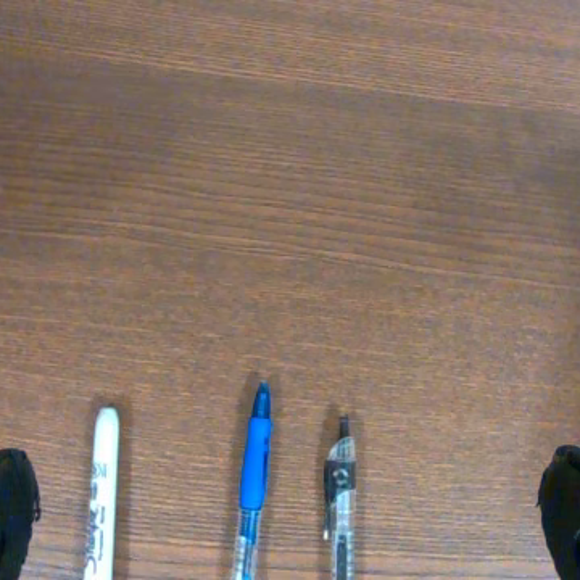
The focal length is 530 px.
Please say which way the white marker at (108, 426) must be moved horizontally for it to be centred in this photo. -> Right
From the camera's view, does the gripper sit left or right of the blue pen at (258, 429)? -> Right
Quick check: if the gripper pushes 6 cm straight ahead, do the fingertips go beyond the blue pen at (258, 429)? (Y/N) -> N
